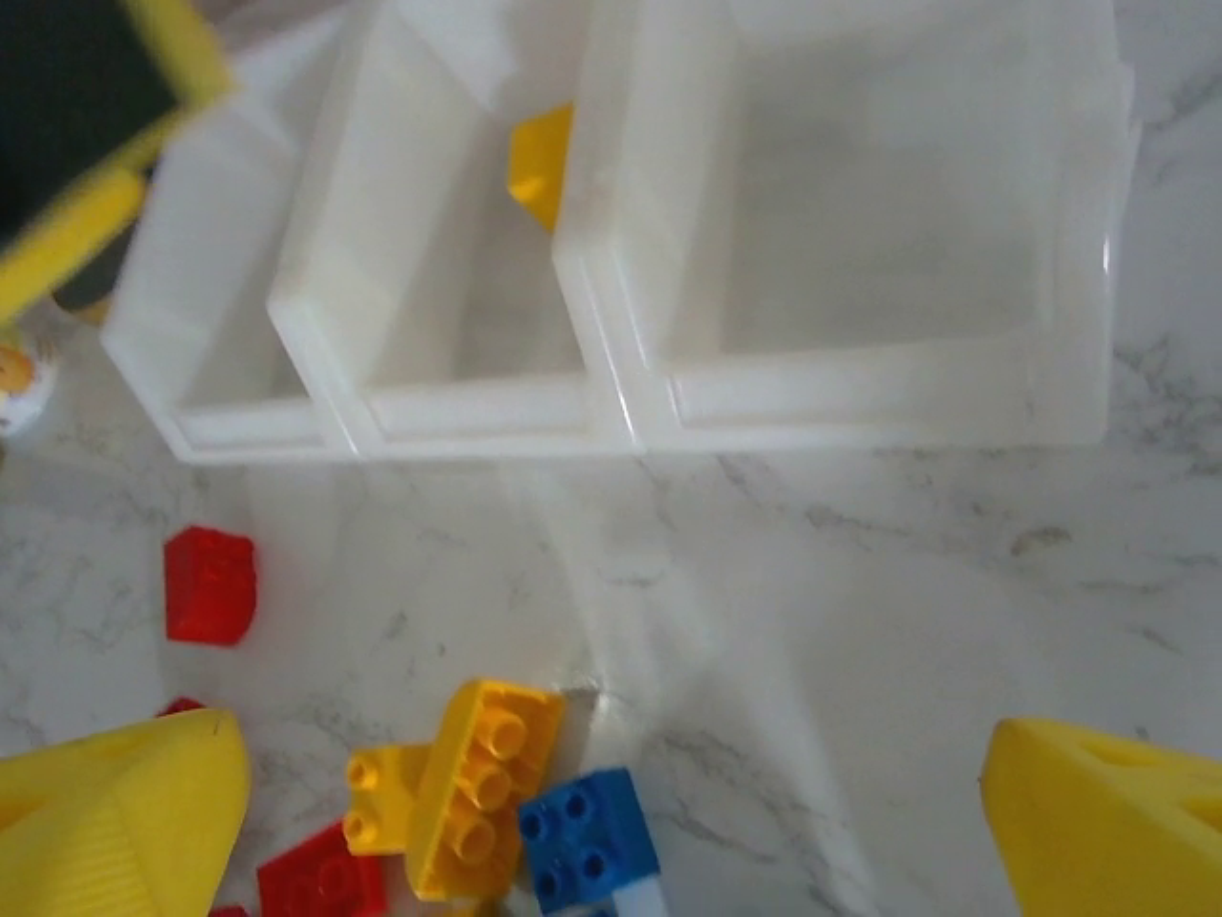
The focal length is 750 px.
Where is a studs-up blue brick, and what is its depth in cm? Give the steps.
Pixel: (583, 830)
Opposite edges: (530, 859), (644, 821)
Apparent size = √((644 − 530)² + (859 − 821)²) = 120 px
Real size ≈ 3.5 cm
Depth = focal length × real size ÷ apparent size = 750 × 3.5 ÷ 120 = 21.9 cm
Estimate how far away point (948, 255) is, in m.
0.232
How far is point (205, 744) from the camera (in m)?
0.085
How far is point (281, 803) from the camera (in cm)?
29.7
